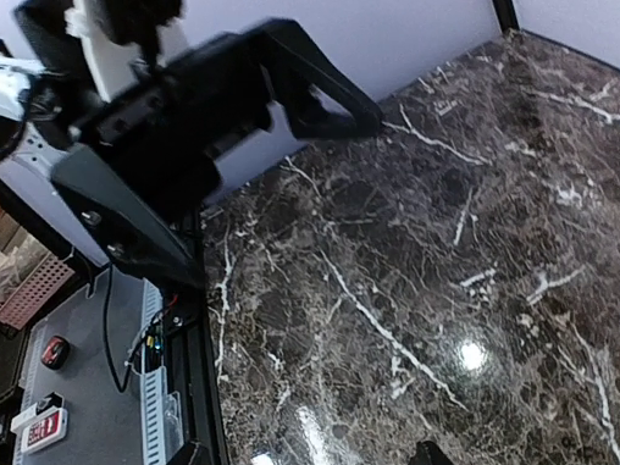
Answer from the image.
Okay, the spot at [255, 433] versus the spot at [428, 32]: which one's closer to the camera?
The spot at [255, 433]
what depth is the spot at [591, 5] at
Approximately 482 mm
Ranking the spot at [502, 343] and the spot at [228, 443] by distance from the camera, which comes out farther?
The spot at [228, 443]
